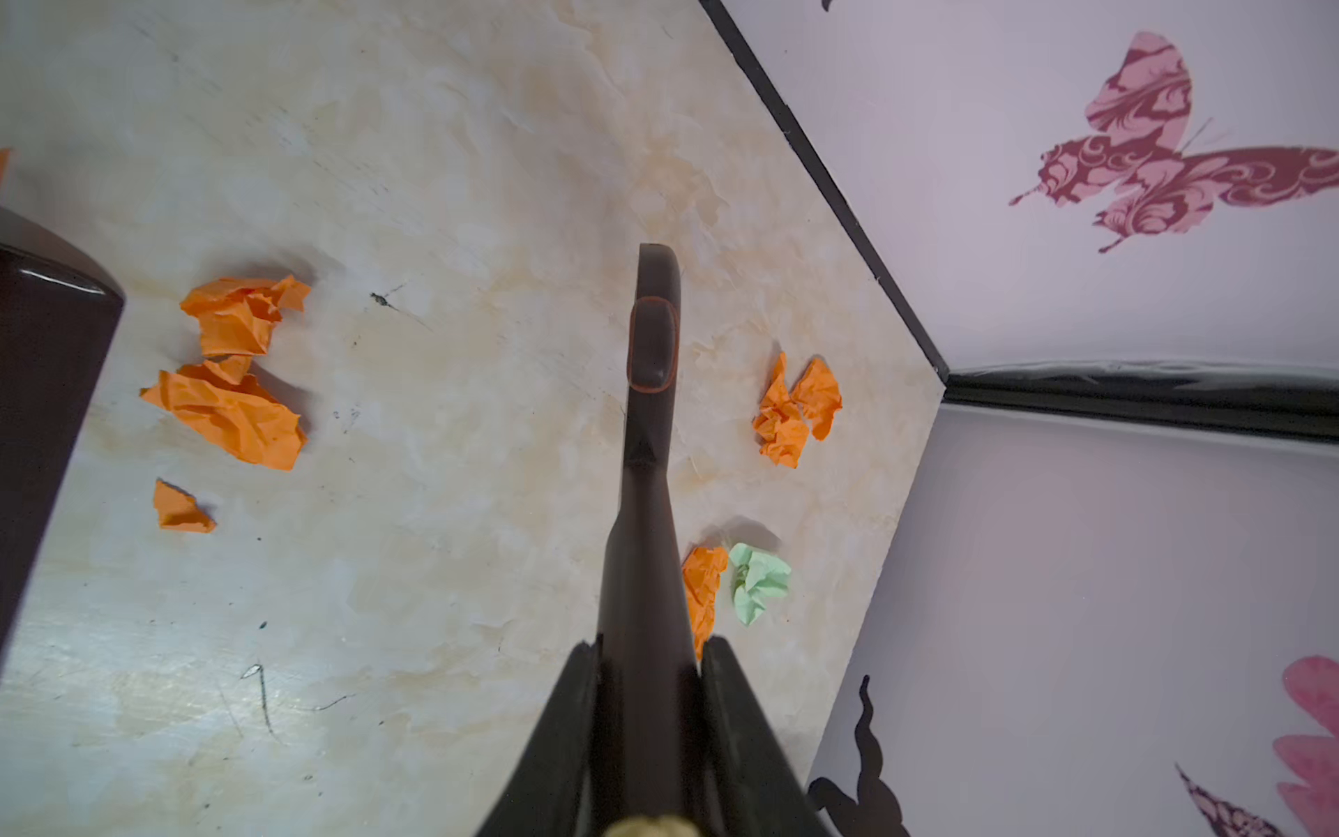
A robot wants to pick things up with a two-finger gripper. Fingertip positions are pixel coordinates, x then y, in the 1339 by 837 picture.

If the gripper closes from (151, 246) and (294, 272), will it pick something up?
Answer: No

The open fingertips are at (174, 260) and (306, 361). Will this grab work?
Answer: Yes

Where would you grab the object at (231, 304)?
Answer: [[150, 345], [293, 353]]

